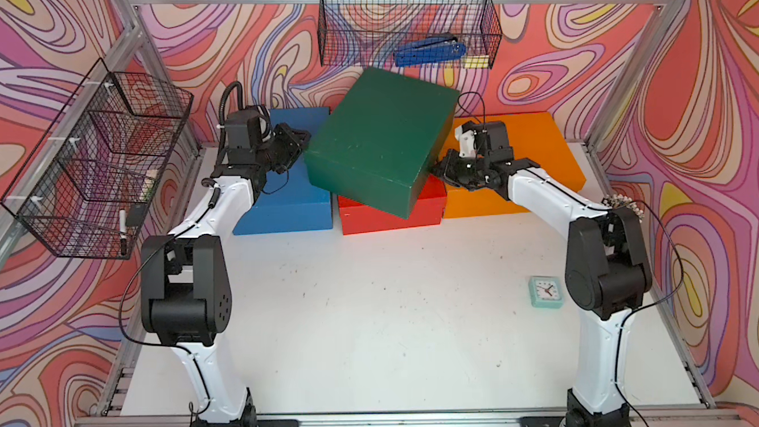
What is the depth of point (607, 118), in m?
1.179
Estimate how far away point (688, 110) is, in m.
0.887
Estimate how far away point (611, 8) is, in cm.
96.2
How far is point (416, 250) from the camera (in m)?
1.012
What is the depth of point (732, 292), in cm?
78.2
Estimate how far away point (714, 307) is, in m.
0.830
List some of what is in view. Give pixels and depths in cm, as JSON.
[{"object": "blue stapler in basket", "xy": [433, 49], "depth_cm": 83.1}, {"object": "small mint green clock", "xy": [546, 295], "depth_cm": 91.1}]
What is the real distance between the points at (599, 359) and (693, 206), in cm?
47.7
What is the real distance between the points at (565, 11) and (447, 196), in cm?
51.1
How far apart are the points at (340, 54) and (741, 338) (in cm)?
101.8
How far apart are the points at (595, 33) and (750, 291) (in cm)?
63.3
